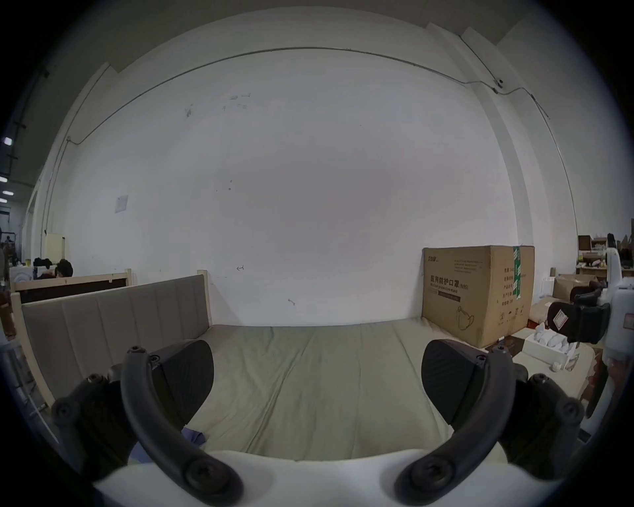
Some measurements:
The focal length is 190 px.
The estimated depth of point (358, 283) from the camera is 119.3cm.
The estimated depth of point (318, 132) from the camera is 118.6cm.
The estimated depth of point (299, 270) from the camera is 117.9cm.
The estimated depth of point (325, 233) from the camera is 118.7cm.
